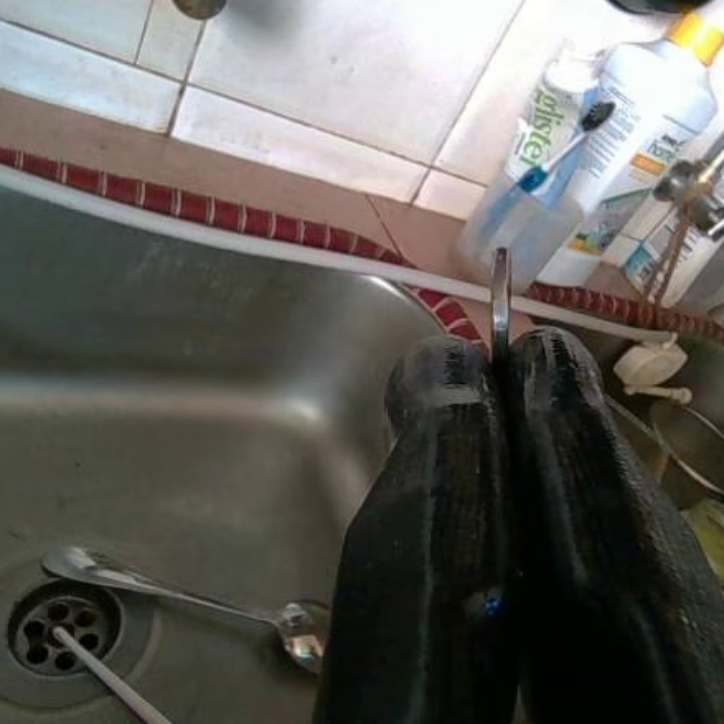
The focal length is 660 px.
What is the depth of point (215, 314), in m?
0.405
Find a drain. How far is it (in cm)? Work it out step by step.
Pixel: (86, 609)
Opposite edges: (64, 581), (64, 673)
Apparent span = 673 - 581 = 92 px
True span ≈ 4.5 cm
Distance = focal length × true span / apparent span = 660 × 4.5 / 92 = 32.3 cm
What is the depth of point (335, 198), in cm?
46.2
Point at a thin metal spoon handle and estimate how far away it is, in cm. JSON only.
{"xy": [134, 700], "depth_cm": 31.4}
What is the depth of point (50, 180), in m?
0.322
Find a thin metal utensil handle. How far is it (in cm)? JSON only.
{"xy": [503, 324], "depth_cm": 11.0}
